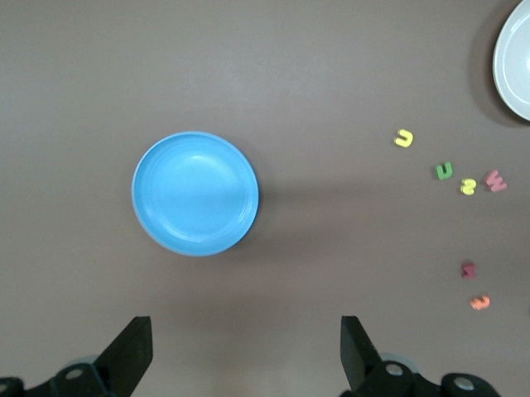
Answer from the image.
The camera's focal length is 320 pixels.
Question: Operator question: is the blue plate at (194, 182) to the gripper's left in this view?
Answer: Yes

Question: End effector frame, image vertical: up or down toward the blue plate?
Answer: Head up to aim at the blue plate.

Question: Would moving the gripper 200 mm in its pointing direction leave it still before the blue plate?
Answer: Yes

